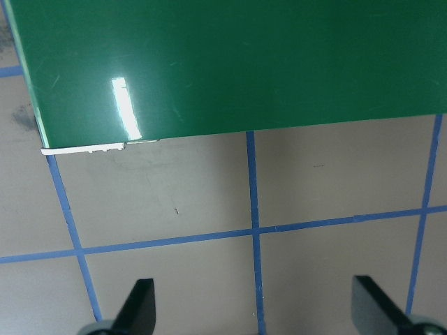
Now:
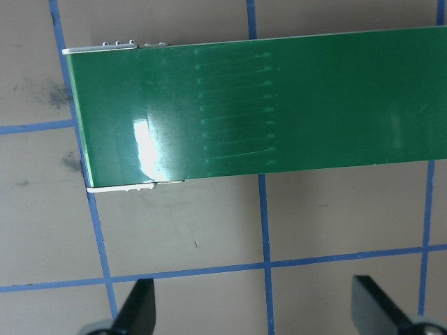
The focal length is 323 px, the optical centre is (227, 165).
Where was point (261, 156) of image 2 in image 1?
[251, 109]
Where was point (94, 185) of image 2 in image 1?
[50, 146]
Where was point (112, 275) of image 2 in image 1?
[83, 246]
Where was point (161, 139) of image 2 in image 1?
[127, 89]
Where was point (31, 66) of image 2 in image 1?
out of view
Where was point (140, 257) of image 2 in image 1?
[113, 226]
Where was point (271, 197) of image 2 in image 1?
[260, 157]
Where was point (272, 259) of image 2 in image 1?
[260, 225]
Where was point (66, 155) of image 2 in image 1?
[17, 111]
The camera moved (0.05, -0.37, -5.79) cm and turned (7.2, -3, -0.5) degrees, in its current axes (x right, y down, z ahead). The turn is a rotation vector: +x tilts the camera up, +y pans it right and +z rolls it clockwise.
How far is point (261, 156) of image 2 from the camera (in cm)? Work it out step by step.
In image 1: (251, 109)
Lens distortion: small
With the camera's turn undone = (251, 109) rotated by (-7.2, 3, 0.5) degrees = (268, 150)
Parallax in x = 268 - 261 = 7 px, too small to triangulate
Depth by eye ≈ 37.3 cm
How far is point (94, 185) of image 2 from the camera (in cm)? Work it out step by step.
In image 1: (50, 146)
Lens distortion: small
With the camera's turn undone = (50, 146) rotated by (-7.2, 3, 0.5) degrees = (71, 185)
Parallax in x = 71 - 94 = -23 px
Pixels from centre = 71 - 227 = -156 px
Depth = (focal length × move right - pixels from centre × move ahead) / parallax = (323 × 0.05 - (-156) × (-5.79)) / (-23) = (16.15 - 903.24) / (-23) = -887.09 / (-23) = 38.6 cm
